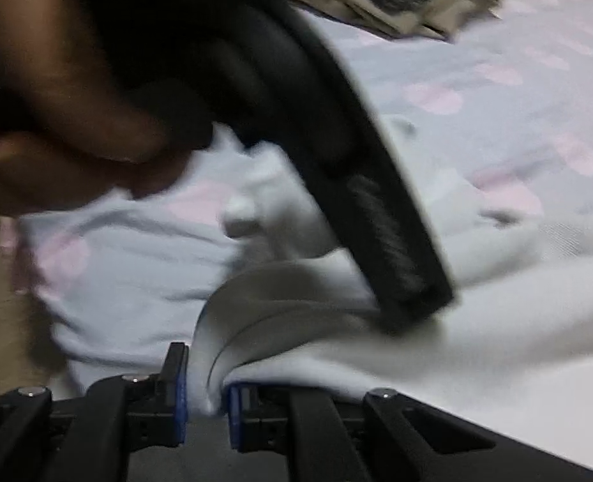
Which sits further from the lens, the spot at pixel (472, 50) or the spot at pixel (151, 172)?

spot at pixel (472, 50)

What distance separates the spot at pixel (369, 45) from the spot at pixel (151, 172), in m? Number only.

0.557

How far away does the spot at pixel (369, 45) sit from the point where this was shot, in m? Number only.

0.607

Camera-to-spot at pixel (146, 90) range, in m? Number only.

0.108

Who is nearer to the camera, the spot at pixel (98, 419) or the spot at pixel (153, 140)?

spot at pixel (98, 419)

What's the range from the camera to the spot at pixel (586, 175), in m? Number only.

0.443

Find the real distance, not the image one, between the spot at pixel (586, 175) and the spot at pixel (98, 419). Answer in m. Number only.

0.517

